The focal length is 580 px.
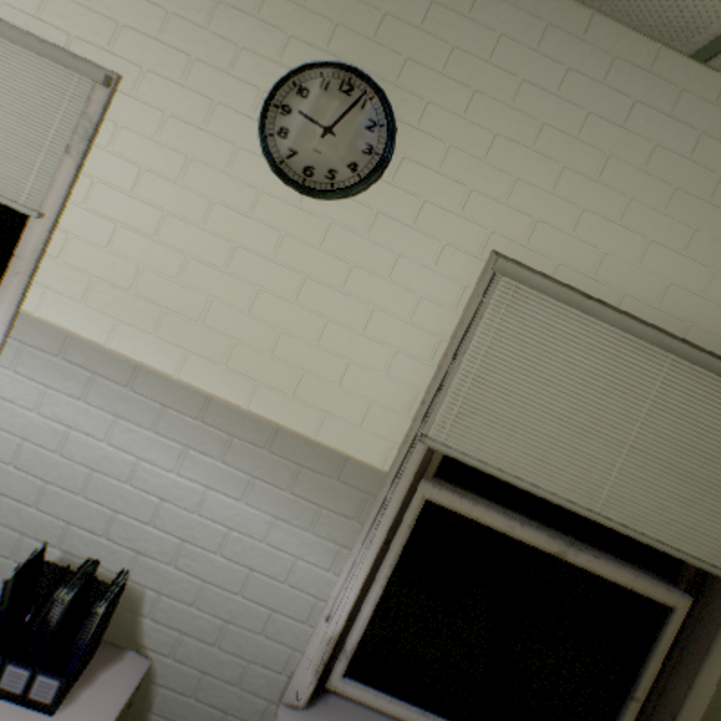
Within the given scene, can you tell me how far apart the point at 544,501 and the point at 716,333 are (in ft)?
2.87

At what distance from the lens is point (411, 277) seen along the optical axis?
1920mm

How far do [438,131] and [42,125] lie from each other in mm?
1258

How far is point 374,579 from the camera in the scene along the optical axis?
7.30 feet

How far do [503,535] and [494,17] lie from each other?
182cm

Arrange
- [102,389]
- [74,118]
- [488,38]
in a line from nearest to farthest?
[488,38] < [74,118] < [102,389]

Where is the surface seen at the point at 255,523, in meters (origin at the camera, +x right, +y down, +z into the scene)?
(-0.34, 0.53, 2.13)

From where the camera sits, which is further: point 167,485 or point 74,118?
point 167,485

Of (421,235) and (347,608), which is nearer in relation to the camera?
(421,235)

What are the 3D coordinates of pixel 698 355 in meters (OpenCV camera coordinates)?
(1.12, -0.02, 1.80)

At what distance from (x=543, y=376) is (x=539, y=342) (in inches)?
4.5

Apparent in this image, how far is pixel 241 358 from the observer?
6.65 ft

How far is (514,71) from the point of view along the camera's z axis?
1.76m

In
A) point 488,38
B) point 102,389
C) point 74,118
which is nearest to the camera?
point 488,38

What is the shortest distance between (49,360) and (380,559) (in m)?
1.32

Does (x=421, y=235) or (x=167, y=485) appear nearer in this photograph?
(x=421, y=235)

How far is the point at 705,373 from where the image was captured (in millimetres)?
1824

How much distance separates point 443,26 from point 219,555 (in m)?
1.94

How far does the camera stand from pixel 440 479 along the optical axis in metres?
2.21

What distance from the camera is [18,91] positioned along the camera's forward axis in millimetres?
1876

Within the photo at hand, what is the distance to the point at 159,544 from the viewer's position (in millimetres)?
2173

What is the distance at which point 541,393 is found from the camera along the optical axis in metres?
1.89

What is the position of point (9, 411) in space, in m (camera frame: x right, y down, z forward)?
(-1.15, 0.15, 2.14)
